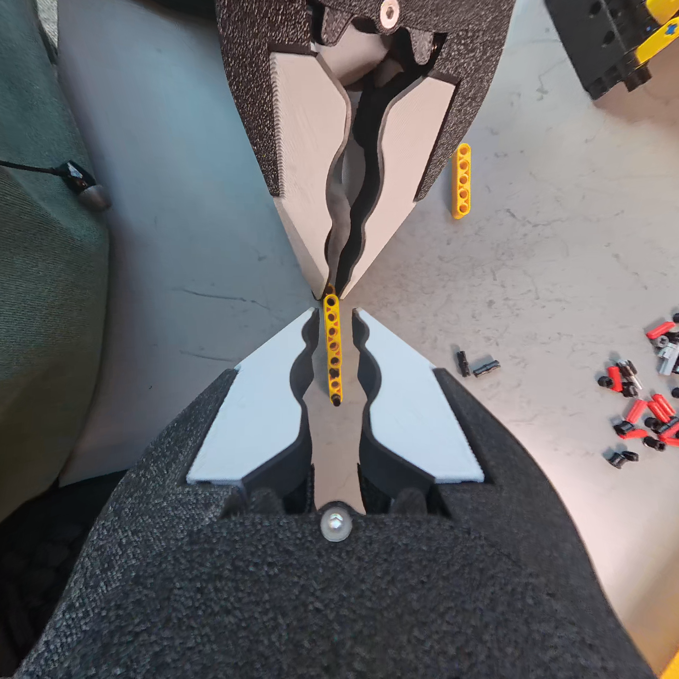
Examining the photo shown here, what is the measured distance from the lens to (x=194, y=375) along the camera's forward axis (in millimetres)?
173

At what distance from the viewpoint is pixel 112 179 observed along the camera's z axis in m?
0.162

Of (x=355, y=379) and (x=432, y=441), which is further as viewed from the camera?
(x=355, y=379)

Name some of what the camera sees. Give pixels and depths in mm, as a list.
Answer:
- black-yellow build (606, 44): 154 mm

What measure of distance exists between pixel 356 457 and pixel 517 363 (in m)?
0.120

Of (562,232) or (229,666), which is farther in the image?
(562,232)

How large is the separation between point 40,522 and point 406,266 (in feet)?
0.830

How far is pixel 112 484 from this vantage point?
0.164m

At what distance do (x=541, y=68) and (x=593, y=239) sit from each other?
10.6 centimetres

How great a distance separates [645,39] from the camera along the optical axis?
14.6cm

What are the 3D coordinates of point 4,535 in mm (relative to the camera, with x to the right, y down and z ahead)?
(-185, 108, 157)

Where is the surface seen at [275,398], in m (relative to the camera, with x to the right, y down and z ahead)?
(-0.019, 0.017, 0.083)

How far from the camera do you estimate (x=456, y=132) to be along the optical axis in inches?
4.41

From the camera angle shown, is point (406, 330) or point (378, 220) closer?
point (378, 220)

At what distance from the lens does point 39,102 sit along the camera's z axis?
0.131 metres

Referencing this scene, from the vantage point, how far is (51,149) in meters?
0.132

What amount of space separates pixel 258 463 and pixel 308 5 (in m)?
0.127

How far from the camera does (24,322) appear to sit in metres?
0.116
